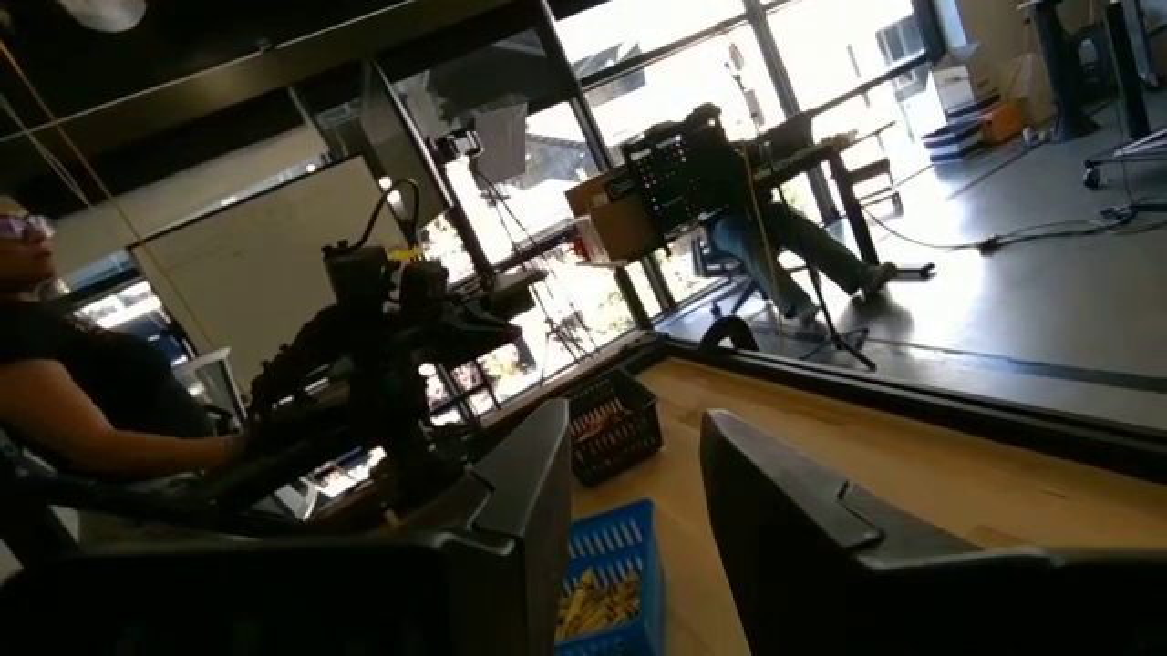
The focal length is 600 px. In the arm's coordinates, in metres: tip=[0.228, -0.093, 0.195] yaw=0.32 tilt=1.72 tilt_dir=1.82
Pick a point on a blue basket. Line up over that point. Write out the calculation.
Blue basket: pixel (613, 543)
Spot straight below the gripper: below the picture
Offset right in the picture ≈ -0.070 m
Offset up in the picture ≈ 0.258 m
Picture right, in the arm's axes = (cos(yaw), sin(yaw)) = (cos(0.32), sin(0.32)) = (0.949, 0.315)
Picture up, in the arm's axes = (-sin(yaw), cos(yaw)) = (-0.315, 0.949)
Move = offset right * picture right + offset up * picture up = -0.070 * (0.949, 0.315) + 0.258 * (-0.315, 0.949) = (-0.148, 0.223) m
Target = tip + move = (0.228, -0.093) + (-0.148, 0.223) = (0.080, 0.130) m
Length of the move = sqrt((-0.148)^2 + 0.223^2) = 0.268 m
Lined up to begin with (within 0.02 m)? 0.268 >= 0.02, so no
